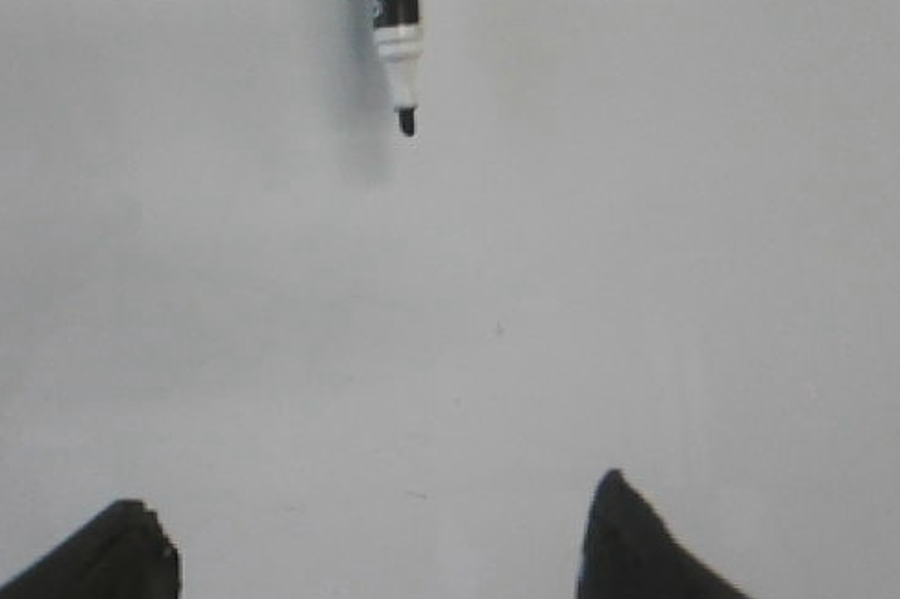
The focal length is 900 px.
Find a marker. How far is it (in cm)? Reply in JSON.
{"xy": [401, 39], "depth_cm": 26.9}
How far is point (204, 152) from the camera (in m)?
0.293
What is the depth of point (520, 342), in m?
0.322
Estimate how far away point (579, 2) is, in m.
0.282
